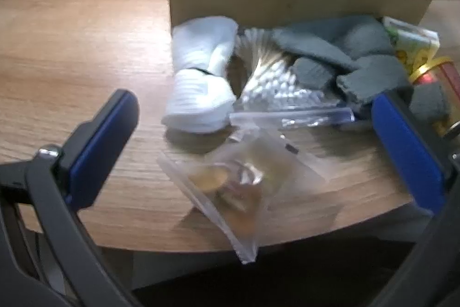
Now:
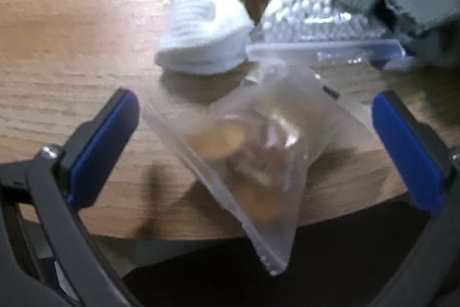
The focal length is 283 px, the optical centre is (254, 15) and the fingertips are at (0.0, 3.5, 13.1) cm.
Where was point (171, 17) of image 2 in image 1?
[174, 89]
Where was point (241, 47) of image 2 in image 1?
[226, 115]
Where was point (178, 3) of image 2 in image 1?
[179, 80]
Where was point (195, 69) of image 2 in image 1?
[192, 129]
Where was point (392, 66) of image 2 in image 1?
[346, 128]
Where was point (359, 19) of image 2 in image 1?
[317, 93]
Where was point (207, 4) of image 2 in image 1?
[202, 82]
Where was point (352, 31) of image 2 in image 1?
[312, 102]
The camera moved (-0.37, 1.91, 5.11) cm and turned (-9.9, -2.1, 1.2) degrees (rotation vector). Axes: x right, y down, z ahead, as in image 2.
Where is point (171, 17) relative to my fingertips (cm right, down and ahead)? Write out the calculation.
In image 1: (174, 89)
Lens distortion: too large to triangulate
Estimated depth ~ 14.0 cm
Right of the camera = (x - centre x) * depth / focal length = (171 - 254) * 14.0 / 283 = -4.1 cm
Down from the camera = (y - centre y) * depth / focal length = (17 - 15) * 14.0 / 283 = 0.1 cm
From the fingertips = (right, down, depth) - fingertips = (-4.1, 0.1, 14.0) - (0.0, 3.5, 13.1) = (-4.1, -3.4, 0.9) cm
Would the fingertips close on that exact spot? no
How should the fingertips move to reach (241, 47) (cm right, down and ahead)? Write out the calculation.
In image 1: (226, 115)
Lens distortion: too large to triangulate
Estimated depth ~ 13.6 cm
Right of the camera = (x - centre x) * depth / focal length = (241 - 254) * 13.6 / 283 = -0.6 cm
Down from the camera = (y - centre y) * depth / focal length = (47 - 15) * 13.6 / 283 = 1.5 cm
From the fingertips = (right, down, depth) - fingertips = (-0.6, 1.5, 13.6) - (0.0, 3.5, 13.1) = (-0.6, -2.0, 0.5) cm
Would the fingertips close on that exact spot? maybe
